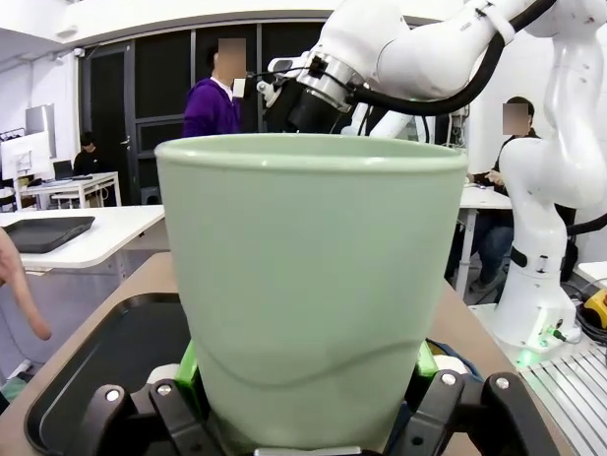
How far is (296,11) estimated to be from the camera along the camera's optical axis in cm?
382.4

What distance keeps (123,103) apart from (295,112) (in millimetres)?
4874

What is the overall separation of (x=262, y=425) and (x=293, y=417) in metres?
0.01

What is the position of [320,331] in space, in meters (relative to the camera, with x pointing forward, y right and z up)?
(0.073, 0.004, -0.022)

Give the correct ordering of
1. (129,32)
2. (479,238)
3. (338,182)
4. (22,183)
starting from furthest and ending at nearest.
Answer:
(129,32), (22,183), (479,238), (338,182)

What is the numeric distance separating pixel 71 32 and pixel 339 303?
549.1 centimetres

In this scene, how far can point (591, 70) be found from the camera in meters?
0.45

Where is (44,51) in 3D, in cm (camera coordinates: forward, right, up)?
(381.4, -385.6, 263.6)

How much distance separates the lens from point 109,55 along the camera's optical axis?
4104 mm

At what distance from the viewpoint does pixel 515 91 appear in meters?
3.30

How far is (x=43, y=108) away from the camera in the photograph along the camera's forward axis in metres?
4.13

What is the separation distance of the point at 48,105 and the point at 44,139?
167.4 cm

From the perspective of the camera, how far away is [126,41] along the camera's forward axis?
4.06 meters

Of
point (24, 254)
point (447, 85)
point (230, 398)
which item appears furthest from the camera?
point (24, 254)

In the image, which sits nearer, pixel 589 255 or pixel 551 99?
pixel 551 99

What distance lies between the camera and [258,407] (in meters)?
0.08

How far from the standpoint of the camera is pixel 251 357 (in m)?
0.08

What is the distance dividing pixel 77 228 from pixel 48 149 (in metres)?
3.22

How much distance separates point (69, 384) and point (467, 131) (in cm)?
496.1

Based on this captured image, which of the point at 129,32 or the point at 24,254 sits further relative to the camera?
the point at 129,32

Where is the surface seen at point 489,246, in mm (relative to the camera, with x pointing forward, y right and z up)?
(2142, 1234, -122)

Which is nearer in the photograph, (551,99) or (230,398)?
(230,398)

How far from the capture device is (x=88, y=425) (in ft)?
0.24
